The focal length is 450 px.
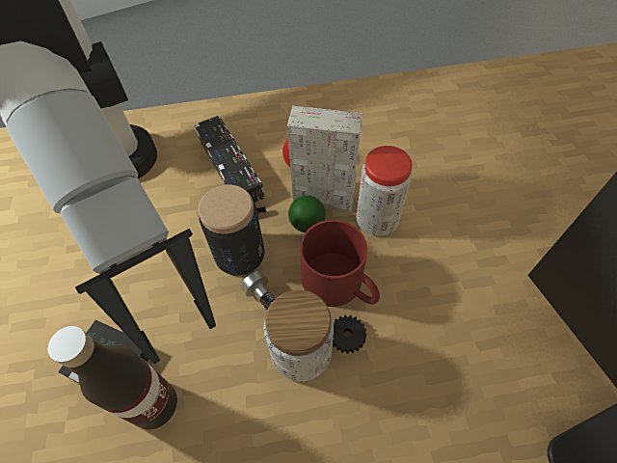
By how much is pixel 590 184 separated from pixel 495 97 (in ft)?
0.780

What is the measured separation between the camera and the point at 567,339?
23.65 inches

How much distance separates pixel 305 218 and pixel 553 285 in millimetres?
330

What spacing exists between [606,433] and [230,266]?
0.508 metres

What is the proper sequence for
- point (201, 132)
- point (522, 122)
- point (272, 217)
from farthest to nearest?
1. point (522, 122)
2. point (201, 132)
3. point (272, 217)

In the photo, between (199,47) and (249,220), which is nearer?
(249,220)

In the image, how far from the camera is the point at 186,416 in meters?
0.557

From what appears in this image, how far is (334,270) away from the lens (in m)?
0.658

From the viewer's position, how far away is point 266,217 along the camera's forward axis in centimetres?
71.6

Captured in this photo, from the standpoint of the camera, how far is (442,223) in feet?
2.309

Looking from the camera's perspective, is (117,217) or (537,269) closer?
(117,217)

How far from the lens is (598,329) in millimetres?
485

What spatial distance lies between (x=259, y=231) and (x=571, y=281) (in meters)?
0.382

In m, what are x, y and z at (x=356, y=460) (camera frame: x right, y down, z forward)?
(0.056, 0.268, 0.527)

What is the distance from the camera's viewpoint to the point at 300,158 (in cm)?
62.8

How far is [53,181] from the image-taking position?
0.323m

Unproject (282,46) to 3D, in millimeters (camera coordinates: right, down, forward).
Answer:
(-134, -968, 2358)

